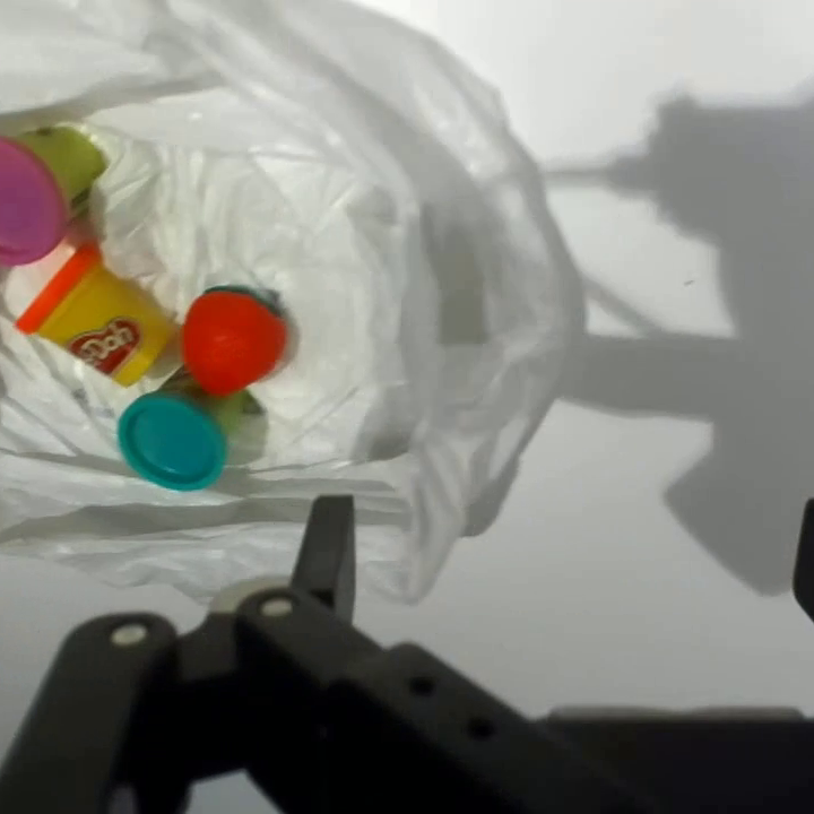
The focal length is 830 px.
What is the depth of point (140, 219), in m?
0.367
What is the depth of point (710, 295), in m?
0.362
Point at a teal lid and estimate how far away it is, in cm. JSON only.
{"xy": [171, 441], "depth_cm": 37.8}
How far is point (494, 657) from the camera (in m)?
0.490
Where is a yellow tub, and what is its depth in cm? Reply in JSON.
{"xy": [120, 308], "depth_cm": 37.1}
